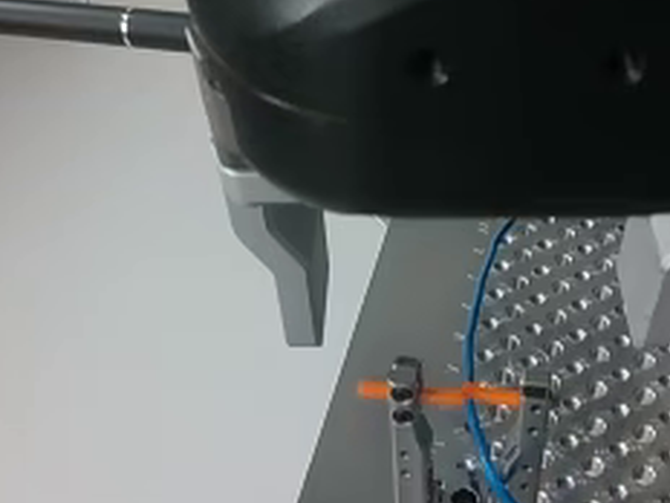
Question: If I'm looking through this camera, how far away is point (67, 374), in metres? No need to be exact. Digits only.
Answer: 1.3

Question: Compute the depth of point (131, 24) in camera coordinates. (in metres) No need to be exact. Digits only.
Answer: 0.7

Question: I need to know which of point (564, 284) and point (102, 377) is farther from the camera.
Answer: point (102, 377)

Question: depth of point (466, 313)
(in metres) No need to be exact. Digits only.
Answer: 0.4

